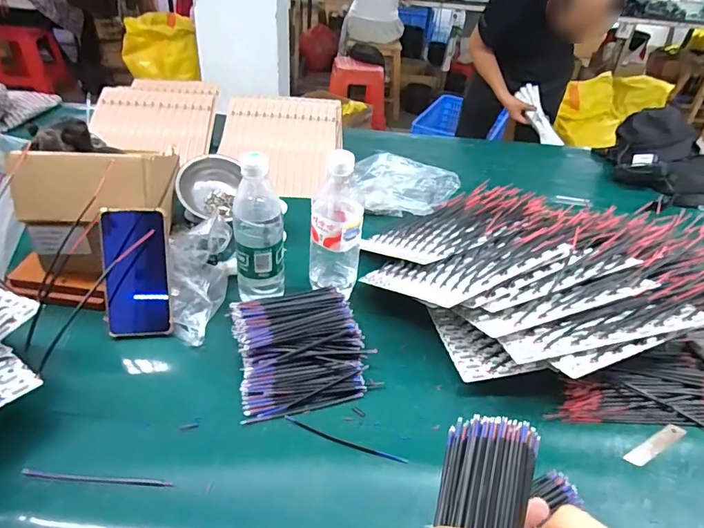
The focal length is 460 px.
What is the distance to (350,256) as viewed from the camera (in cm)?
65.6

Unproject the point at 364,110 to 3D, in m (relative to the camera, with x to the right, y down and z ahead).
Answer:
(0.059, -0.748, 2.261)

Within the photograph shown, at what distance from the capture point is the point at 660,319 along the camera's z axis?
0.540 meters

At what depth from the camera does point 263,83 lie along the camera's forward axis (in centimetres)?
205.9

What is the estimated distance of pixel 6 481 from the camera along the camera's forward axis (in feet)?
1.441

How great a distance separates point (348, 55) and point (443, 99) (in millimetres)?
662

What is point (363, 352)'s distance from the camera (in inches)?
23.19

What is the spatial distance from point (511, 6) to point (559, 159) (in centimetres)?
58.5

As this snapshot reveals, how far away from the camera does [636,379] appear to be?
0.591 m

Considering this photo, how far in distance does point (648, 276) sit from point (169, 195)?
2.187 ft

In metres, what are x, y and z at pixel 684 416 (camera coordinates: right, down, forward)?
(0.403, 0.184, 0.563)

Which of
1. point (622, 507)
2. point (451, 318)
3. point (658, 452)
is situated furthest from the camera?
point (451, 318)

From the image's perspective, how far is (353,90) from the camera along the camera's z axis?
8.425 ft

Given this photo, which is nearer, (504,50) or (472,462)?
(472,462)

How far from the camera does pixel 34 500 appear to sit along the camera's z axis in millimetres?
435

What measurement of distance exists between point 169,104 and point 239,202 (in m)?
0.590

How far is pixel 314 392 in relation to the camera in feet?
1.810

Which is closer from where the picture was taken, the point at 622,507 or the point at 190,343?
the point at 622,507

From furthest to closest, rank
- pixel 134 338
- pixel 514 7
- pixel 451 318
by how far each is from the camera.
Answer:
1. pixel 514 7
2. pixel 451 318
3. pixel 134 338

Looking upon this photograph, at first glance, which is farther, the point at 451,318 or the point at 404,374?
the point at 451,318

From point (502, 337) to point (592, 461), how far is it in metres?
0.160

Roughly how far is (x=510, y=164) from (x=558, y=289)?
0.749 meters

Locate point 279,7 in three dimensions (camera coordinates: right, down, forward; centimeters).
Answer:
(-30.2, -106.2, 192.4)
